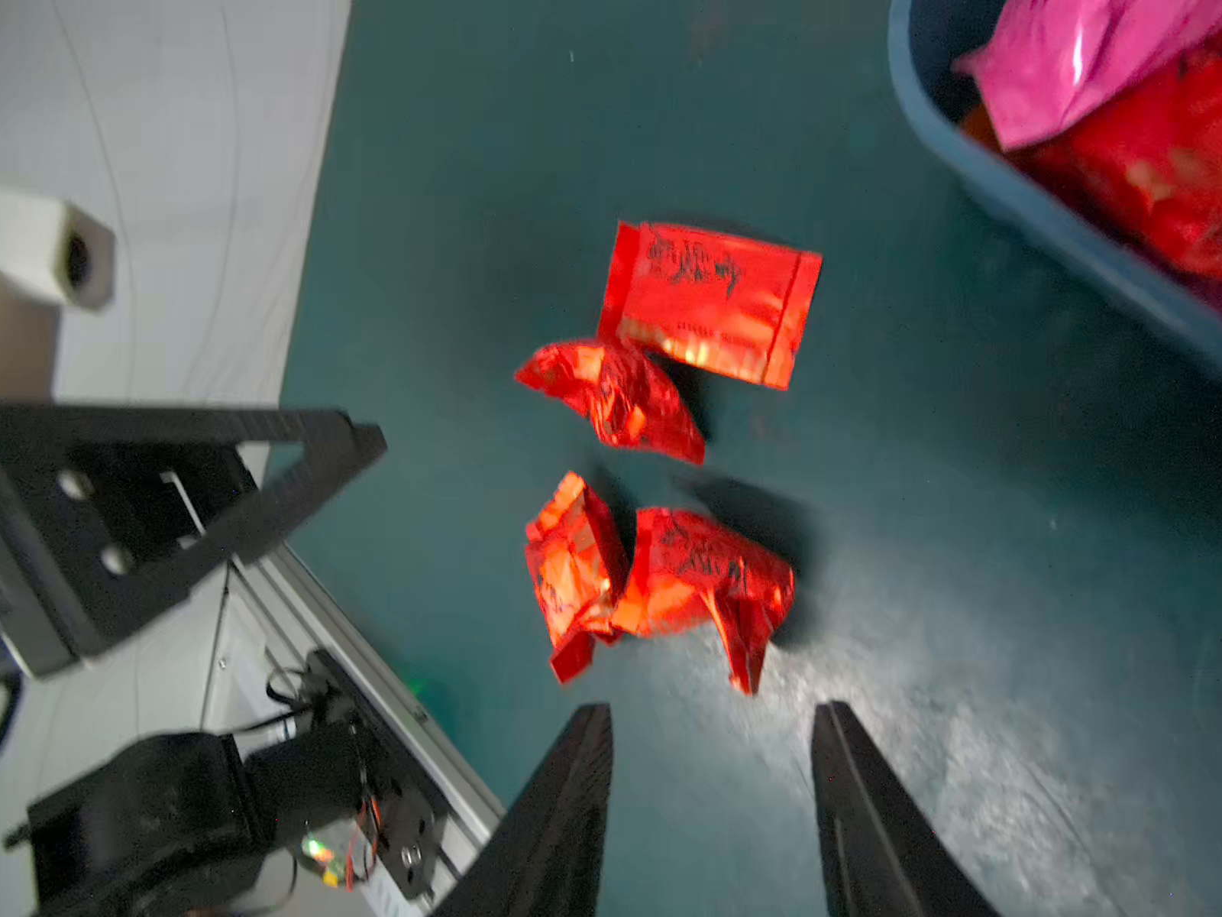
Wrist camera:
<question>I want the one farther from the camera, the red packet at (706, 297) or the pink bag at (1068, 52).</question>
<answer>the red packet</answer>
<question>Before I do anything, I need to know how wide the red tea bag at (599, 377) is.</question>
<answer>3.8 centimeters</answer>
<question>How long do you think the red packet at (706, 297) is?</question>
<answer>9.7 centimeters</answer>
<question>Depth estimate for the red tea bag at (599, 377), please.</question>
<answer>21.9 centimeters</answer>
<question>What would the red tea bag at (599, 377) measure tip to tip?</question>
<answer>8.3 centimeters</answer>
